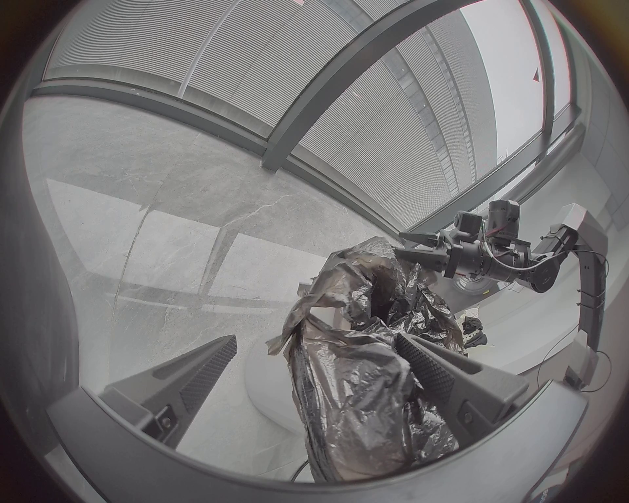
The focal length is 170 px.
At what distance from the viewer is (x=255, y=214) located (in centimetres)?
44.8

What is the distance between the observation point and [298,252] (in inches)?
19.18

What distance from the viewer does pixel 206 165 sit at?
411mm

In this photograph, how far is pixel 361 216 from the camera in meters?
1.06

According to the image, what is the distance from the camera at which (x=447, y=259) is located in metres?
0.19

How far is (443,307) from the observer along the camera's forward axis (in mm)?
163

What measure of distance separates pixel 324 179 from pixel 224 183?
0.53 m

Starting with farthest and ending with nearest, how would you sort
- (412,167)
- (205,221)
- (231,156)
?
(412,167), (231,156), (205,221)

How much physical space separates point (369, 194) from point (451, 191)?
81.1 cm

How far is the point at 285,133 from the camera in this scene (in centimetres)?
51.5

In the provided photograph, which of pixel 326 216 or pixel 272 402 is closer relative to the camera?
pixel 272 402

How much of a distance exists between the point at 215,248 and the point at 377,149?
850 mm

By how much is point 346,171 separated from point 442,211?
1.11 metres

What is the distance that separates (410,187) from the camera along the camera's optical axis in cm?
102.9

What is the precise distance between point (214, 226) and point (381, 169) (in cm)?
89.2

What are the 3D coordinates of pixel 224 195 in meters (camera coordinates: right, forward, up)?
(-0.241, 0.407, 0.153)

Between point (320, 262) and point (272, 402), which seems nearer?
point (272, 402)

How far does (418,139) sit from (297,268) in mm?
916

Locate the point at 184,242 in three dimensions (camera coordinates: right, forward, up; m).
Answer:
(-0.253, 0.279, 0.019)

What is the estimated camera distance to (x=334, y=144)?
0.70 meters

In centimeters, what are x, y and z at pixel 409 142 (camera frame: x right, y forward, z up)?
(49.7, 72.7, 57.9)

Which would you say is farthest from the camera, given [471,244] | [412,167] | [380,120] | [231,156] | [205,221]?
[412,167]

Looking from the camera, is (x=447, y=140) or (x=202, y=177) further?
(x=447, y=140)
